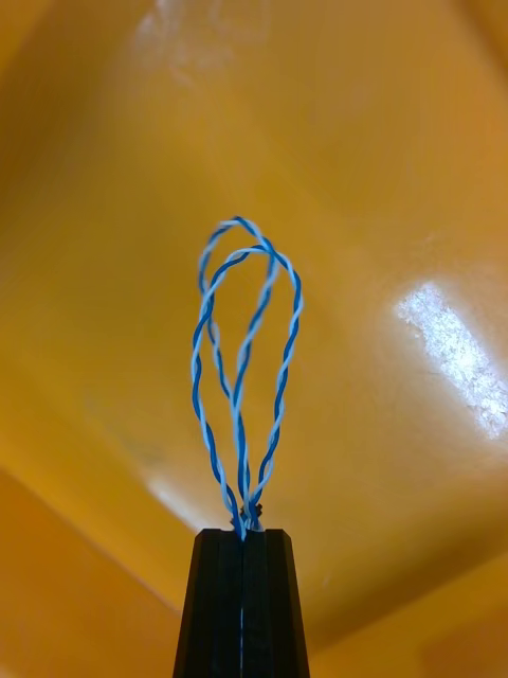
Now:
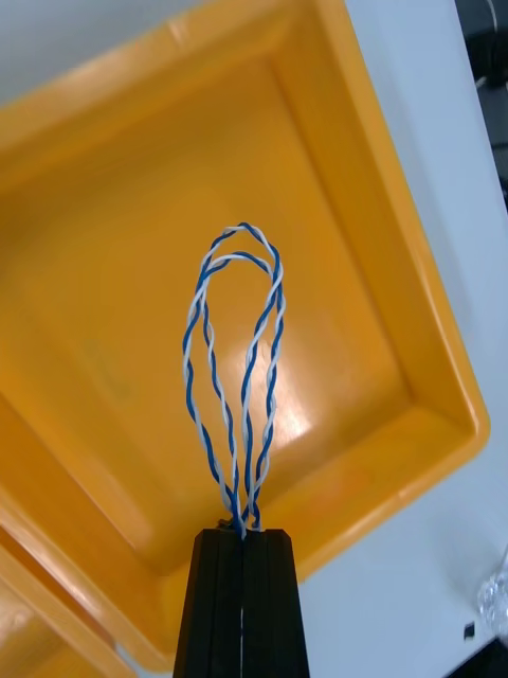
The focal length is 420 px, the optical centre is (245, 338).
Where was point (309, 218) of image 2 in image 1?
[429, 82]
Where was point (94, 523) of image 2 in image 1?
[149, 622]
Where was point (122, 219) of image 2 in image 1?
[72, 185]
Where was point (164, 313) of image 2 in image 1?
[179, 325]
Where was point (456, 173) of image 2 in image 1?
out of view
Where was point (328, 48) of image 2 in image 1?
out of view
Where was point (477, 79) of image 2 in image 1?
out of view
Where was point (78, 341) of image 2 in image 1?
[67, 386]
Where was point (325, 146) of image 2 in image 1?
out of view
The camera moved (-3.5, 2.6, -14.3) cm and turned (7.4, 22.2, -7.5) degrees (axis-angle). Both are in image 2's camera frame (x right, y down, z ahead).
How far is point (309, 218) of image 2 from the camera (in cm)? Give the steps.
Same point in image 1: (429, 82)
Lens distortion: small
Without the rotation = (429, 82) rotated by (-7.4, -22.2, 7.5) degrees = (274, 183)
Disparity in x = 274 - 309 = -35 px
Pixels from centre = 274 - 245 = 29 px
Depth = (focal length * move right - pixels from centre * move ahead) / disparity = (420 * (-3.5) - 29 * (-14.3)) / (-35) = (-1470 - (-414.7)) / (-35) = -1055.3 / (-35) = 30.2 cm
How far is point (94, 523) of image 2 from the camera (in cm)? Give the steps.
Same point in image 1: (149, 622)
Lens distortion: small
Without the rotation = (149, 622) rotated by (-7.4, -22.2, 7.5) degrees = (-135, 757)
Disparity in y = 757 - 523 = 234 px
Pixels from centre = 757 - 338 = 419 px
Depth = (focal length * move down - pixels from centre * move ahead) / disparity = (420 * 2.6 - 419 * (-14.3)) / 234 = (1092 - (-5991.7)) / 234 = 7083.7 / 234 = 30.3 cm
